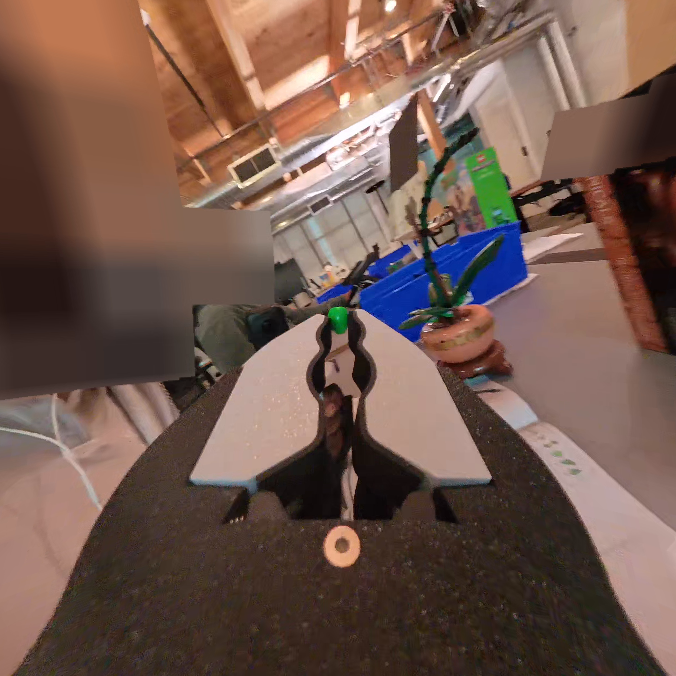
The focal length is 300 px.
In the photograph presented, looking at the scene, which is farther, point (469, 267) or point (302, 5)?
point (302, 5)

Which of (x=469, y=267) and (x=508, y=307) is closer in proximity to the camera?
(x=469, y=267)

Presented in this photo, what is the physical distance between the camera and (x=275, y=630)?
0.133ft

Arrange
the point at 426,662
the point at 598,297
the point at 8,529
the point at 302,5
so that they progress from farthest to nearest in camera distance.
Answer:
the point at 302,5 > the point at 598,297 > the point at 8,529 > the point at 426,662

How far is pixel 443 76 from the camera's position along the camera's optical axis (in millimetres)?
4437

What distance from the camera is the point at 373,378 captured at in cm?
8.9

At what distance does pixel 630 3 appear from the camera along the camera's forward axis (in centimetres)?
25.4

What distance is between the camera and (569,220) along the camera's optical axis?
2761 mm

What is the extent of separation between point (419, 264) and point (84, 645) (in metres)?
0.739

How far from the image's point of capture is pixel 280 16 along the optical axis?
3154 millimetres

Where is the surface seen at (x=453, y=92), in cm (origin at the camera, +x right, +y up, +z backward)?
(186.6, 392.1, -480.8)

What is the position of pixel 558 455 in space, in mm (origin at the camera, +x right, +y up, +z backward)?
(146, -79, -193)

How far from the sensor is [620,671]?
37mm

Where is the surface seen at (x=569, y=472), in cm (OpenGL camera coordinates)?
(14.5, -8.5, -18.2)

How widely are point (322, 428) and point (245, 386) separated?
27 mm

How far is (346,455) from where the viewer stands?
0.302m

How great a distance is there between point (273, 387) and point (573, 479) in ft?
0.657

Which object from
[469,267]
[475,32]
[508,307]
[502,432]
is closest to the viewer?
[502,432]

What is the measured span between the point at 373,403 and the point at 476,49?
6091 millimetres

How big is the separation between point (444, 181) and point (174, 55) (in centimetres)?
357.0

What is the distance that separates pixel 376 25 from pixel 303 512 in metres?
5.609

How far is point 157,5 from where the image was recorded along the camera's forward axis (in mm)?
2518
